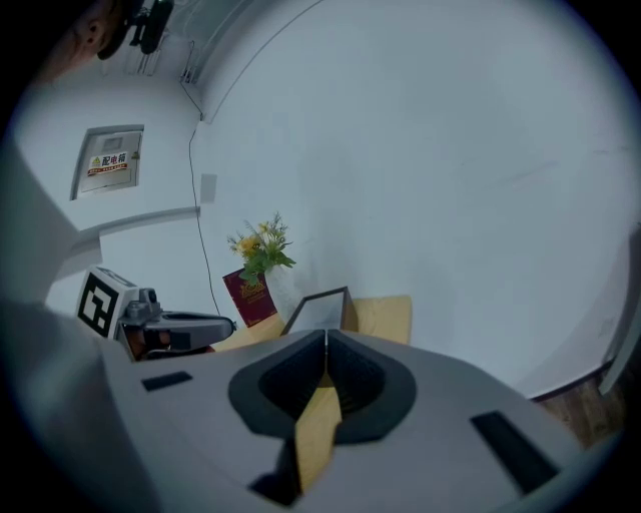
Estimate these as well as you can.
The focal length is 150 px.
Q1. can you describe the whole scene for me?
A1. a pale gripper with black jaws fills the bottom of the view, and beyond it is a light wooden surface with yellow flowers in a vase, a dark red book or card and a dark-rimmed box. on the left there's another device with a black and white marker cube. white walls surround it all, with a metal panel with a warning label set into one of them.

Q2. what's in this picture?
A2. a fisheye view from a gripper facing a white wall, with a vase of flowers, a dark red book or card and a dark-rimmed box on a light wooden surface.

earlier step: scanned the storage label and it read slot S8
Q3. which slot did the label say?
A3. slot S8

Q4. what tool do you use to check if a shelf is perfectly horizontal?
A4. a spirit level

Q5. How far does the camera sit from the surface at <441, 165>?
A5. roughly 26.8 centimetres

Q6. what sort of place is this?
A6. it's an indoor room with plain white walls.

